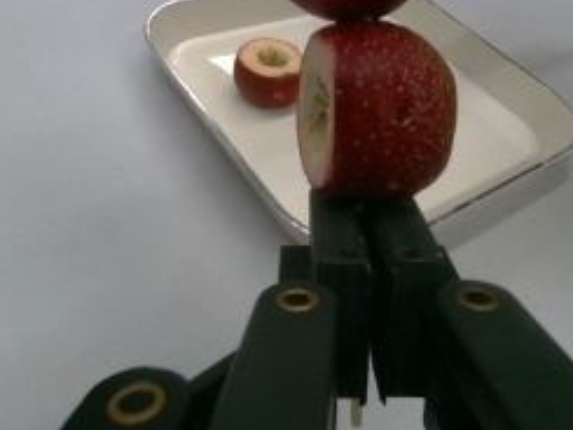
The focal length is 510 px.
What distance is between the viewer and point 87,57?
0.707ft

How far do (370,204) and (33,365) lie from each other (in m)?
0.098

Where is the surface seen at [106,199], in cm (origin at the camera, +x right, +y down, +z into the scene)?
(-6.0, -0.5, 17.0)

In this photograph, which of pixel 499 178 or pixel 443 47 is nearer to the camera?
pixel 499 178

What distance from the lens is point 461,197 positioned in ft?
0.633

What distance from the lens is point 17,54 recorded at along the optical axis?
21.0cm

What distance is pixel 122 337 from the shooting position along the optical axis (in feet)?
0.462

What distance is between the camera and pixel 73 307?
144 mm

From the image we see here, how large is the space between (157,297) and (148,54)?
0.122 metres

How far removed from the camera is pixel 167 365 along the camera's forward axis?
138 mm

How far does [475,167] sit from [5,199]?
0.570ft

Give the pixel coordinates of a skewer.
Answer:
[356, 410]

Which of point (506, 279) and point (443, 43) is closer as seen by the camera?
point (506, 279)

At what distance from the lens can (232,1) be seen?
0.234 m

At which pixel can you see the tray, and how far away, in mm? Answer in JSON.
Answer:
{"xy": [520, 108], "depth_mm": 232}

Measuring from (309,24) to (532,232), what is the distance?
0.148m

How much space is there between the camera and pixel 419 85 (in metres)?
0.081

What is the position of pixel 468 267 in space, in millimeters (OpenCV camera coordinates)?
(63, 18, 175)

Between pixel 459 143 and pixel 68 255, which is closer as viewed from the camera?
pixel 68 255
